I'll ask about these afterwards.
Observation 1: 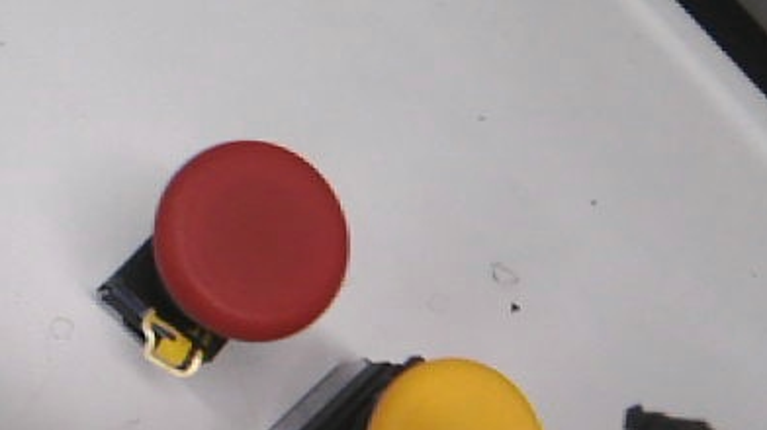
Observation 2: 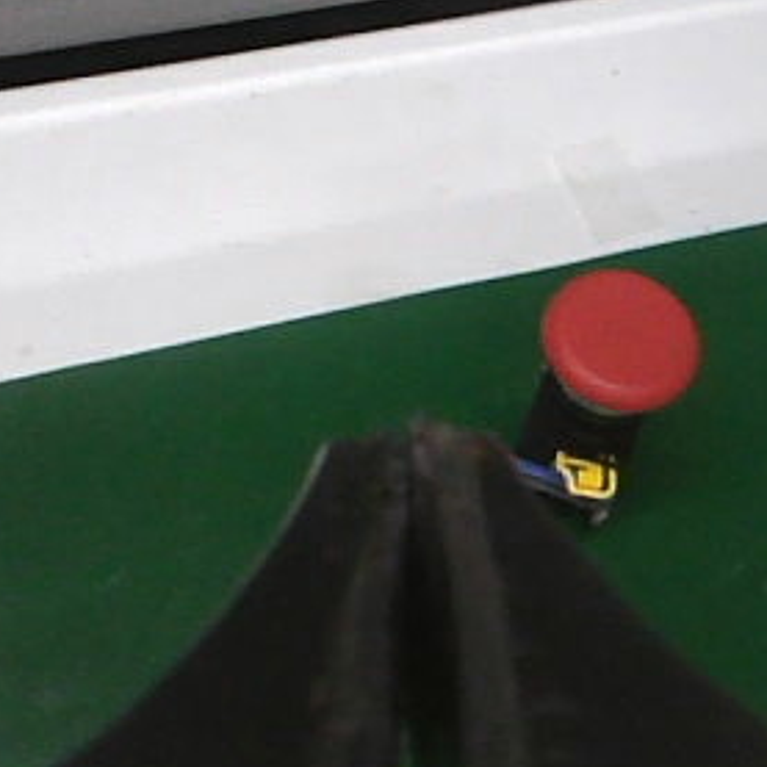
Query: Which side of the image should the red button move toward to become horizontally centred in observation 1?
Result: right
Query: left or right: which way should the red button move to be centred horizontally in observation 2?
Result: left
